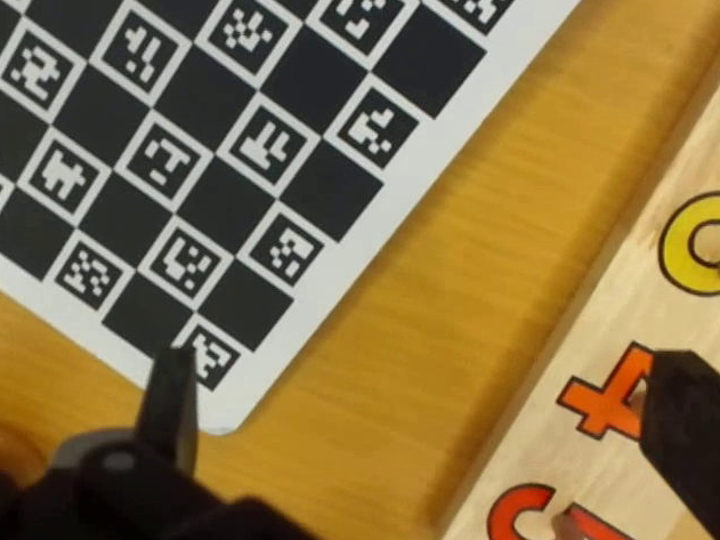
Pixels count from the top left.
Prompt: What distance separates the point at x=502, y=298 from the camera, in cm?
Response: Maybe 24 cm.

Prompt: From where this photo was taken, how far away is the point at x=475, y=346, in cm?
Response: Close to 24 cm.

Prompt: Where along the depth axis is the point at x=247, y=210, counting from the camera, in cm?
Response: The camera is 22 cm from the point at x=247, y=210.

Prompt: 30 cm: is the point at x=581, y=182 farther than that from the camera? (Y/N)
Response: N

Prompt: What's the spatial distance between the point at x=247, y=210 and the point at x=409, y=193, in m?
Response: Approximately 0.04 m.

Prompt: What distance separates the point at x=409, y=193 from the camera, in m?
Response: Its depth is about 0.22 m.

